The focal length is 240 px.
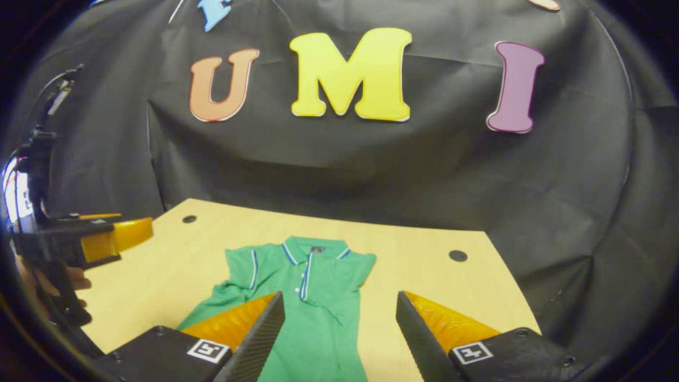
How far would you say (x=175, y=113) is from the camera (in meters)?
0.73

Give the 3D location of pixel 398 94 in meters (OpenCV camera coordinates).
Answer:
(0.153, -0.288, 0.548)

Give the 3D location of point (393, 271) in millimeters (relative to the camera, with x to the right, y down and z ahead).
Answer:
(124, 212, 500)

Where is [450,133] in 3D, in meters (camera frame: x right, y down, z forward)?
(0.294, -0.177, 0.551)

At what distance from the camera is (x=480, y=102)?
481 mm

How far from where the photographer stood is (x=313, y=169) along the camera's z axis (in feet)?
2.34

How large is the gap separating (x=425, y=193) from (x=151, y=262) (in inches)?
32.39

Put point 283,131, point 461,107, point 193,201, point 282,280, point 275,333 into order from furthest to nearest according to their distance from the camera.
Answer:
1. point 193,201
2. point 283,131
3. point 461,107
4. point 282,280
5. point 275,333

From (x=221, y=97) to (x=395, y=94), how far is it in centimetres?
58.8

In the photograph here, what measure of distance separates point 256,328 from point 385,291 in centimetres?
40.6

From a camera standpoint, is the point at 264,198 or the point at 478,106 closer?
the point at 478,106

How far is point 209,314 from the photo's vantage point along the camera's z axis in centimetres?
33.2

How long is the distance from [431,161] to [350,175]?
0.800 feet

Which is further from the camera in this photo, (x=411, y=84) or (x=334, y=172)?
(x=334, y=172)

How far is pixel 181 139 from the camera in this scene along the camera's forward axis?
790mm

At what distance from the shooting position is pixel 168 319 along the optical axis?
11.52 inches

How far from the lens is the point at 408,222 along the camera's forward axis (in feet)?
2.37

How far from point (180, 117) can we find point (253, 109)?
14.61 inches

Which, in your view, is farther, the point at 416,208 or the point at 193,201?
the point at 193,201

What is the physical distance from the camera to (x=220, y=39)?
1.990 feet

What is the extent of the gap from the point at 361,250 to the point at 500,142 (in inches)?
20.06

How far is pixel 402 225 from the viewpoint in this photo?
72.9 centimetres

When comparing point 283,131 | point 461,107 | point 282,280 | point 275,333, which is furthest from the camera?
point 283,131
